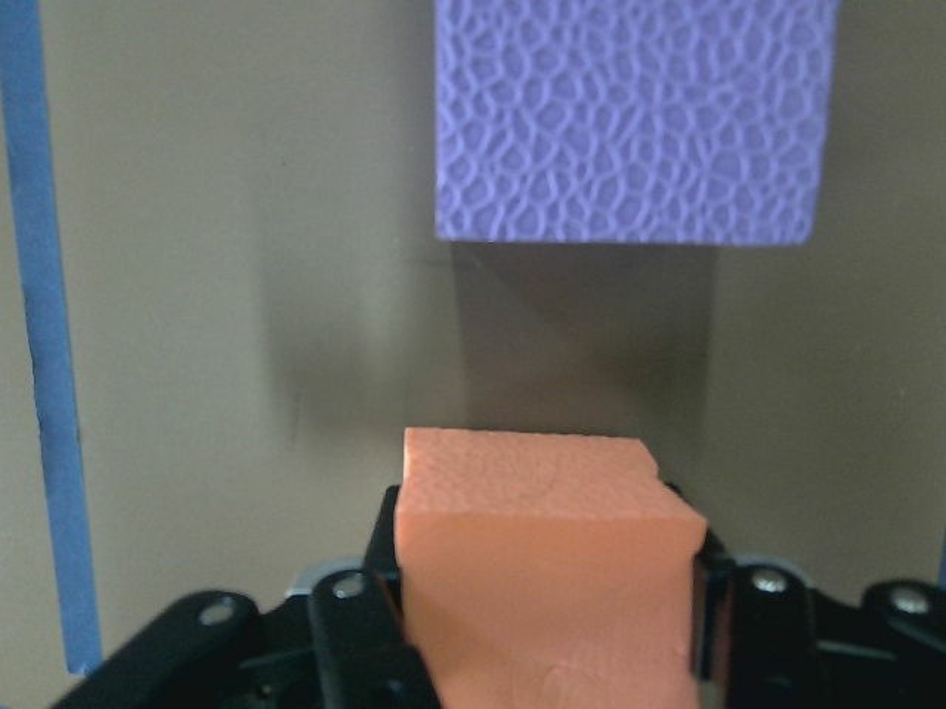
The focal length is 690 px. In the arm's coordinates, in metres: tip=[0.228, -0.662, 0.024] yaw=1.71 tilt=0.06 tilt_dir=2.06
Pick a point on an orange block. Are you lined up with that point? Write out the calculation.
Orange block: at (547, 547)
Going straight down, the gripper lands at: (534, 520)
Error right in the image ≈ -0.002 m
Error up in the image ≈ 0.012 m (measured in the arm's xy plane; from this camera angle, the point appears below the landing spot)
Image right, in the arm's axes = (cos(yaw), sin(yaw)) = (cos(1.71), sin(1.71)) = (-0.139, 0.990)
Image up, in the arm's axes = (-sin(yaw), cos(yaw)) = (-0.990, -0.139)
Move = error right * image right + error up * image up = -0.002 * (-0.139, 0.990) + 0.012 * (-0.990, -0.139) = (-0.012, -0.004) m
Target = tip + move = (0.228, -0.662) + (-0.012, -0.004) = (0.216, -0.666) m
Length of the move = sqrt((-0.012)^2 + (-0.004)^2) = 0.013 m
Lined up (within 0.02 m)? 0.013 < 0.02, so yes
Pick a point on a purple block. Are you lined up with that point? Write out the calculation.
Purple block: at (625, 121)
Going straight down, the gripper lands at: (534, 520)
Error right in the image ≈ 0.008 m
Error up in the image ≈ 0.082 m
Image right, in the arm's axes = (cos(yaw), sin(yaw)) = (cos(1.71), sin(1.71)) = (-0.139, 0.990)
Image up, in the arm's axes = (-sin(yaw), cos(yaw)) = (-0.990, -0.139)
Move = error right * image right + error up * image up = 0.008 * (-0.139, 0.990) + 0.082 * (-0.990, -0.139) = (-0.082, -0.003) m
Target = tip + move = (0.228, -0.662) + (-0.082, -0.003) = (0.146, -0.665) m
Length of the move = sqrt((-0.082)^2 + (-0.003)^2) = 0.082 m
Lined up (within 0.02 m)? 0.082 >= 0.02, so no
